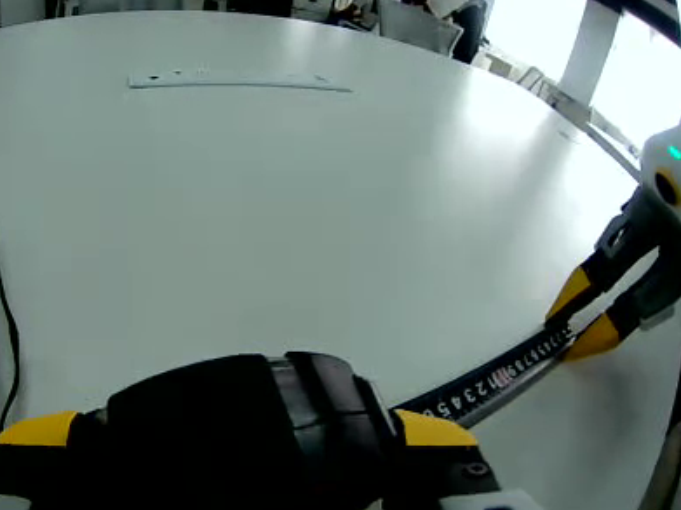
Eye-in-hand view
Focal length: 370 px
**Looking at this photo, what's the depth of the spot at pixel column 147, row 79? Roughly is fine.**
~34 centimeters

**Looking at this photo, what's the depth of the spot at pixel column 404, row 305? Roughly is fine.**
~22 centimeters

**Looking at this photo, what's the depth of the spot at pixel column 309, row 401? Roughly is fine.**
~7 centimeters

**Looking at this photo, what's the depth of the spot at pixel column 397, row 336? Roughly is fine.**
~20 centimeters

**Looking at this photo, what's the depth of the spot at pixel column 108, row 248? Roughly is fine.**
~17 centimeters

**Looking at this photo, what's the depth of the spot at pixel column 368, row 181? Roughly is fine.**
~31 centimeters

